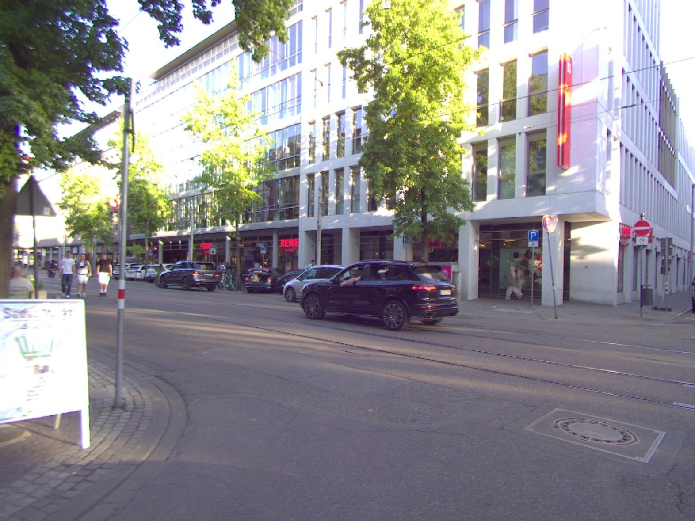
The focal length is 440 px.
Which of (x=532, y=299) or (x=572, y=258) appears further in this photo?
(x=572, y=258)

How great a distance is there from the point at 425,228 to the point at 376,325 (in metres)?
8.91

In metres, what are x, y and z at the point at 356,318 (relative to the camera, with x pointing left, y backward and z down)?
(-0.24, -12.48, 1.62)

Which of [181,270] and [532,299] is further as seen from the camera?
[181,270]

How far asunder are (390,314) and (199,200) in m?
35.8

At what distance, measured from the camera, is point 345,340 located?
9.04m

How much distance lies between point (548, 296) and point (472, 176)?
686 cm

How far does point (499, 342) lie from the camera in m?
8.95

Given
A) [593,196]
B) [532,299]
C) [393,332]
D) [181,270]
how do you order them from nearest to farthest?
[393,332] < [593,196] < [532,299] < [181,270]

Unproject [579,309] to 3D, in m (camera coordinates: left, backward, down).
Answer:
(-9.01, -16.93, 1.82)

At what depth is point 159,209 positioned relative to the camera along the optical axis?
132ft

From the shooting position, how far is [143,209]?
37412 mm

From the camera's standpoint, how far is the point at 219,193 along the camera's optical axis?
2714 centimetres

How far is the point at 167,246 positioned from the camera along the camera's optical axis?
144 ft

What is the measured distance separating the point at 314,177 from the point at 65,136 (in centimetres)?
2182

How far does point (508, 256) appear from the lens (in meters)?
23.7

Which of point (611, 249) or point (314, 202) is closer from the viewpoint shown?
point (611, 249)

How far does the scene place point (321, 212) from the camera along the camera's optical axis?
29.0 meters

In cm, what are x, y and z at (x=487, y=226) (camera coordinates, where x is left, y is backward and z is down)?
(-786, -2449, -182)

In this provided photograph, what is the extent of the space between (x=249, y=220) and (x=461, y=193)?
19.3 metres

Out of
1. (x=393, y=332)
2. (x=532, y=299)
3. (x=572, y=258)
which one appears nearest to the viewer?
(x=393, y=332)

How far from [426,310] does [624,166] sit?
18.4m

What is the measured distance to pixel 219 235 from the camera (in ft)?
138
